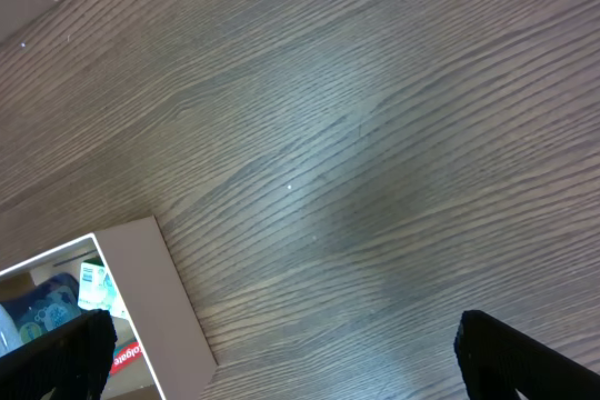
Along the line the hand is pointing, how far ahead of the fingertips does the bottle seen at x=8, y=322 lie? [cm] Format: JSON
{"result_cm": 17.9}
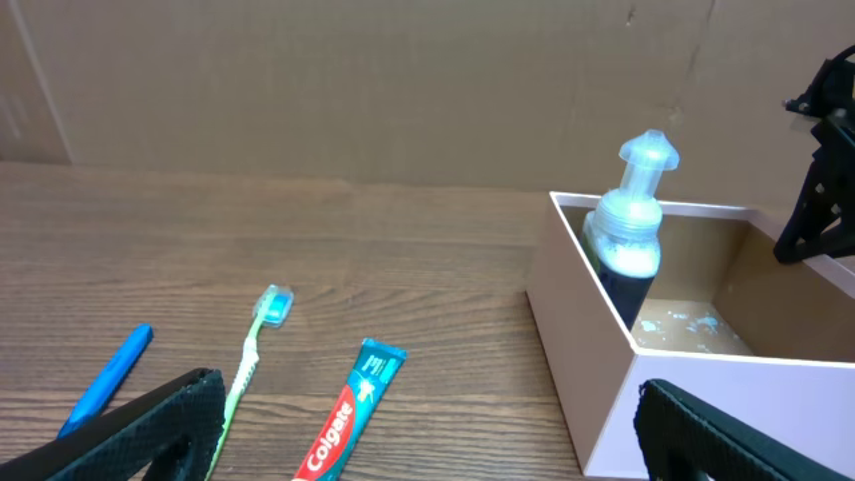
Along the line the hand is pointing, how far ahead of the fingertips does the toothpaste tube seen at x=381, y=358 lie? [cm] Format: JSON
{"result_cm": 17.5}
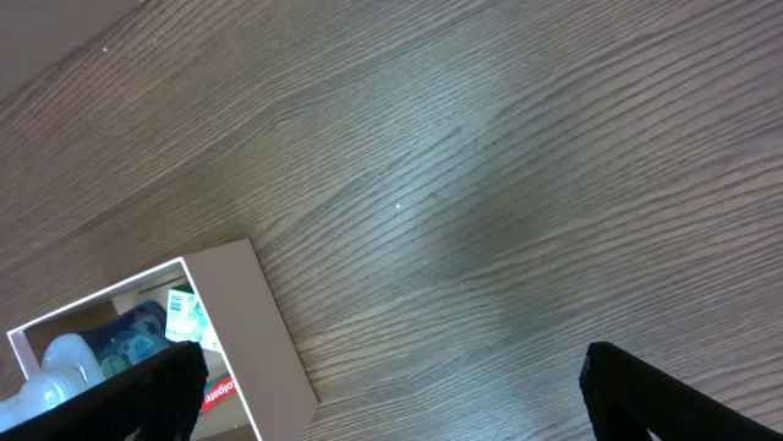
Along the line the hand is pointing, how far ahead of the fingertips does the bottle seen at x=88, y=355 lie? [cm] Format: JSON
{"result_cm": 17.9}
